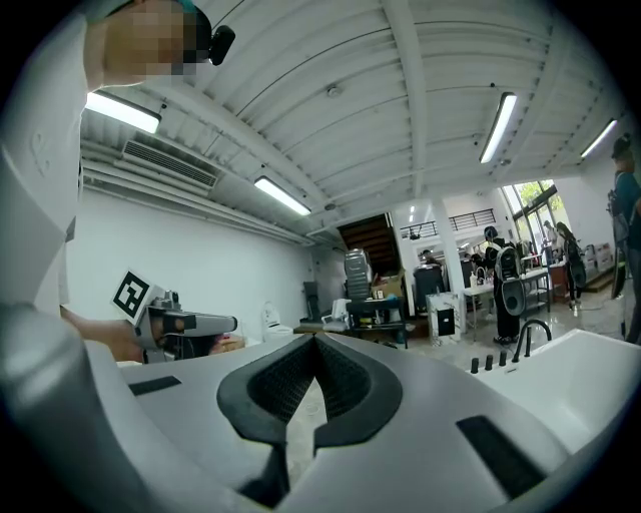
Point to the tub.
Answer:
(581, 376)

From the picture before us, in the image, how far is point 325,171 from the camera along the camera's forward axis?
2229mm

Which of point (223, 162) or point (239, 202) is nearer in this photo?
point (223, 162)

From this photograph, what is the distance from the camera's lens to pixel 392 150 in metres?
1.847

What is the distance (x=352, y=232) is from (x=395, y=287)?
189.4cm

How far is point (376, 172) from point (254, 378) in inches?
114.60

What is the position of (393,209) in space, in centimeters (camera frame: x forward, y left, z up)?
(307.6, -172.0, 100.5)

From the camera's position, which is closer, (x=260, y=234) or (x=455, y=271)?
(x=455, y=271)

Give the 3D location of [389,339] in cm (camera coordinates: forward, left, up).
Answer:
(249.8, -139.6, -160.9)

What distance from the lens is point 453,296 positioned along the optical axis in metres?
1.898

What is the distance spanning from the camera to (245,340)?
2070mm

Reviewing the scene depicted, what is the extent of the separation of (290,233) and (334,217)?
111.6 cm

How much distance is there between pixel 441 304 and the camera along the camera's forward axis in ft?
6.470

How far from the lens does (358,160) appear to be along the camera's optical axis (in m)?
2.051

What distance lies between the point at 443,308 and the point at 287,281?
3339mm

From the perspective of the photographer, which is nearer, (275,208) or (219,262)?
(219,262)

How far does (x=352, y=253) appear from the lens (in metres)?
3.557

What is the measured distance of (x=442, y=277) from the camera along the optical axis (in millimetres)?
2580
